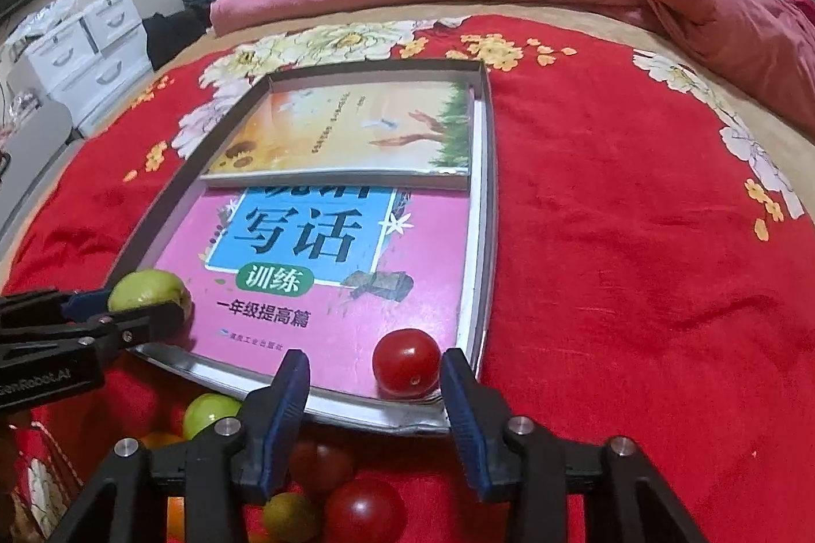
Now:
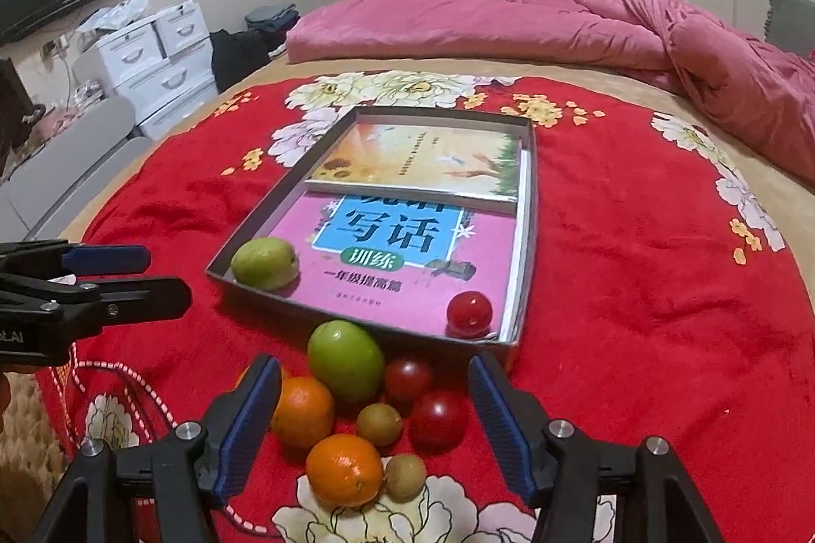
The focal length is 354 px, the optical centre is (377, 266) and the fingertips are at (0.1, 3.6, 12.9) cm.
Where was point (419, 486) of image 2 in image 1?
out of view
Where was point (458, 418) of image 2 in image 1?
[391, 514]
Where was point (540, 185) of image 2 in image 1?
[500, 146]
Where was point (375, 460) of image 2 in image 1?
out of view
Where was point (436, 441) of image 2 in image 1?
out of view
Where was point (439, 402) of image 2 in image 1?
[364, 497]
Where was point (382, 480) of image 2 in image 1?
out of view
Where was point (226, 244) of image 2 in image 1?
[111, 272]
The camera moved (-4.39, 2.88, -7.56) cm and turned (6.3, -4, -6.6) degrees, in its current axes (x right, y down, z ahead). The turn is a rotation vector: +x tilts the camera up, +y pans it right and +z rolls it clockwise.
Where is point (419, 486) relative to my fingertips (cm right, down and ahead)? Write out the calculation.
Match in image 1: out of view, so can't triangulate
Depth ≈ 15.8 cm
Right of the camera ≈ 2.2 cm
Down from the camera ≈ 11.5 cm
Offset = (right, down, depth) - fingertips = (2.2, 11.5, 15.8) - (0.1, 3.6, 12.9) = (2.1, 7.9, 2.9) cm
If I closed now, would that point be between the fingertips? no
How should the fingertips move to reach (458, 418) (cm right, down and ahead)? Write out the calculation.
Match in image 1: (391, 514)
Lens distortion: too large to triangulate
Depth ≈ 17.4 cm
Right of the camera ≈ 4.4 cm
Down from the camera ≈ 8.1 cm
Offset = (right, down, depth) - fingertips = (4.4, 8.1, 17.4) - (0.1, 3.6, 12.9) = (4.3, 4.5, 4.5) cm
If I closed now, would that point be between the fingertips? no
